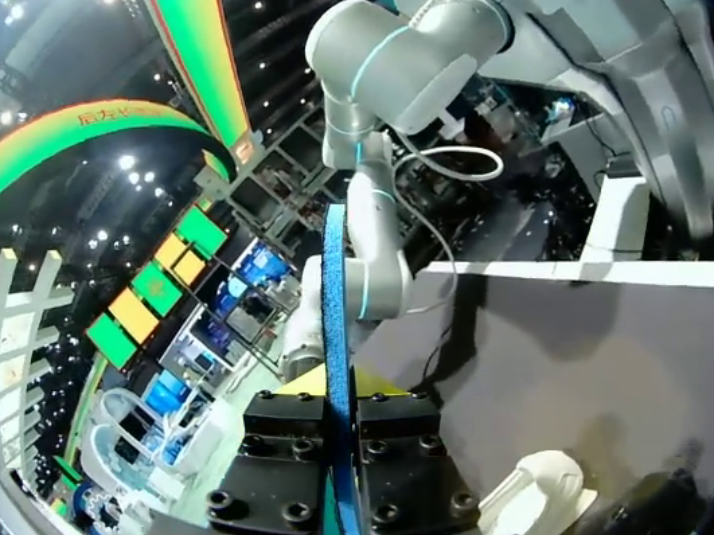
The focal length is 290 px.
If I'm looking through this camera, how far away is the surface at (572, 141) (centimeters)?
76.1 cm
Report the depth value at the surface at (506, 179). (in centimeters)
229.6 cm
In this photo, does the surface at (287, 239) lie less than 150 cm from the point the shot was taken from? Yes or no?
no
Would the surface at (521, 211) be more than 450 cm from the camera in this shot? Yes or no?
no
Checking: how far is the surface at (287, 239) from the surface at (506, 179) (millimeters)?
2031 mm
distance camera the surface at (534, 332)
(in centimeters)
40.1 cm
